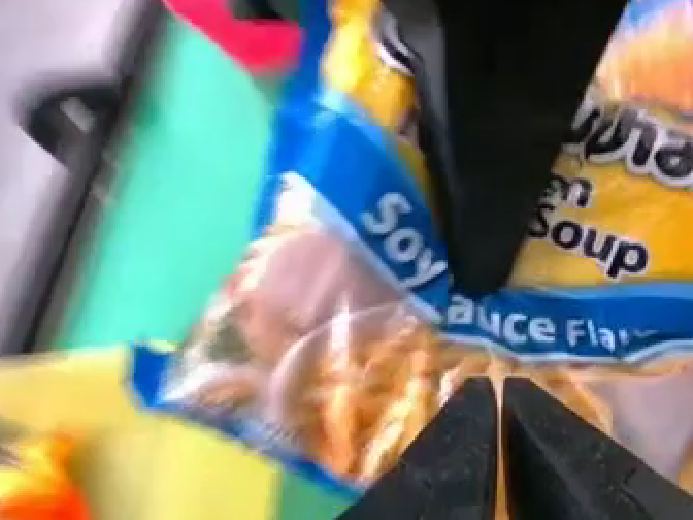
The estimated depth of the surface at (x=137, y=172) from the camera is 43.8 centimeters.
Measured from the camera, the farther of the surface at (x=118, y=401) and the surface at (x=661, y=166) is the surface at (x=118, y=401).
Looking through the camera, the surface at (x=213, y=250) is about 36.7 centimeters away.
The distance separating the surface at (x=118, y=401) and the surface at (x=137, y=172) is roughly 18.7 centimeters.
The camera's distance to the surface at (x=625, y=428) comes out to 12.3 centimeters.
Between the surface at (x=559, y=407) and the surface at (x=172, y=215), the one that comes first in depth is the surface at (x=559, y=407).
